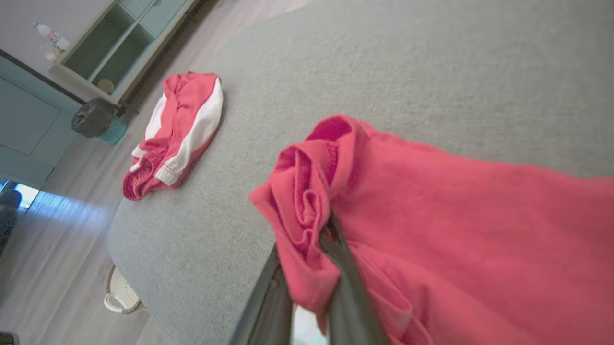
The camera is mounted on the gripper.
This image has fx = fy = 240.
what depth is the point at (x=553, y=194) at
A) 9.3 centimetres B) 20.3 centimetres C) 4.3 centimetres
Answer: A
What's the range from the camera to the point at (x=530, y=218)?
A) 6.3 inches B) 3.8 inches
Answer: B
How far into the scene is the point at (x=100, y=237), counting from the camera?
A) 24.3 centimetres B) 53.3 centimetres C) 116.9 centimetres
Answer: C
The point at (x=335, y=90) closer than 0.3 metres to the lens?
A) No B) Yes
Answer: B
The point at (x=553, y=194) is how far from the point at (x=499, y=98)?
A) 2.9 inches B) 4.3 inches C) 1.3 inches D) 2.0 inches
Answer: A
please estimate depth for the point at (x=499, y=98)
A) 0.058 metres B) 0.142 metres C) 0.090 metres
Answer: B
